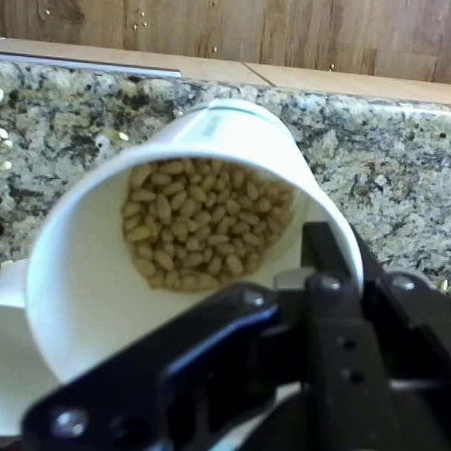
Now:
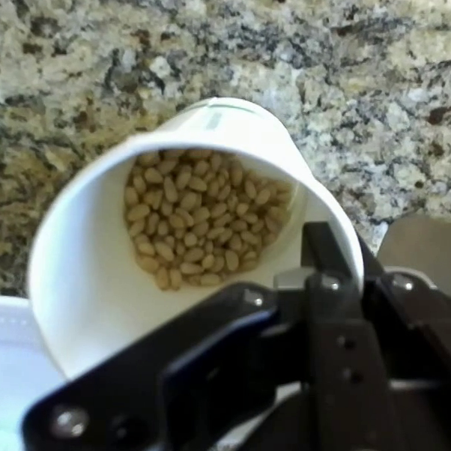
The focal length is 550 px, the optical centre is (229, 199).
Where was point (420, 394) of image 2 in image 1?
on the gripper
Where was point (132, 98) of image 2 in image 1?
[365, 198]
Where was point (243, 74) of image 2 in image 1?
[425, 177]
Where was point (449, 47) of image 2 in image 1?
out of view
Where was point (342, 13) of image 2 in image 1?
out of view
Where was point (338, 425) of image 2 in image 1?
on the gripper
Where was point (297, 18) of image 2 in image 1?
out of view
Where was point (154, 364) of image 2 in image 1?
on the gripper
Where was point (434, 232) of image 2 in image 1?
out of view
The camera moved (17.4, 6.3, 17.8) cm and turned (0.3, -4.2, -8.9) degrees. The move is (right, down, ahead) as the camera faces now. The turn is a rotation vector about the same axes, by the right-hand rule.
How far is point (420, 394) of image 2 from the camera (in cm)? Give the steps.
In image 1: it moves with the camera, so can't triangulate
Estimated depth ≈ 9.4 cm
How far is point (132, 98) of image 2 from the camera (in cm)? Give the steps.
In image 1: (365, 198)
Lens distortion: small
Without the rotation = (365, 198) rotated by (-0.3, 4.2, 8.9) degrees = (407, 226)
Disparity in x = 407 − 132 = 275 px
Pixels from centre = 407 − 229 = 178 px
Depth = (focal length × move right − pixels from centre × move ahead) / disparity = (550 × 17.4 − 178 × 17.8) / 275 = (9570 − 3168.4) / 275 = 6401.6 / 275 = 23.3 cm
